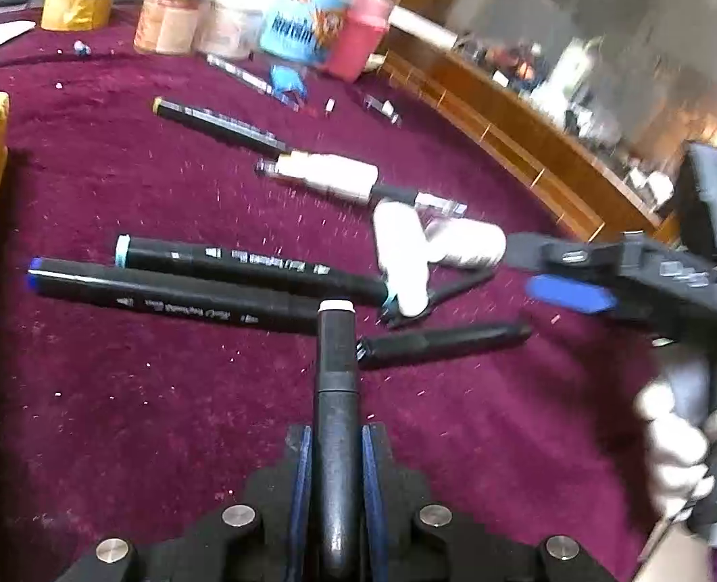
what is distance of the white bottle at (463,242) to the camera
It's about 29.6 cm away.
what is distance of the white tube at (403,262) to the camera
It's about 24.8 cm away.
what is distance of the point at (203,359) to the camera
It's about 16.3 cm away.
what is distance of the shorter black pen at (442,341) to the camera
It's about 22.6 cm away.
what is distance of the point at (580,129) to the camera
It's about 92.5 cm away.
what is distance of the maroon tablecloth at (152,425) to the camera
It's about 13.3 cm away.
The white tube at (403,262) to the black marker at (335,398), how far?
Straight line: 14.5 cm.
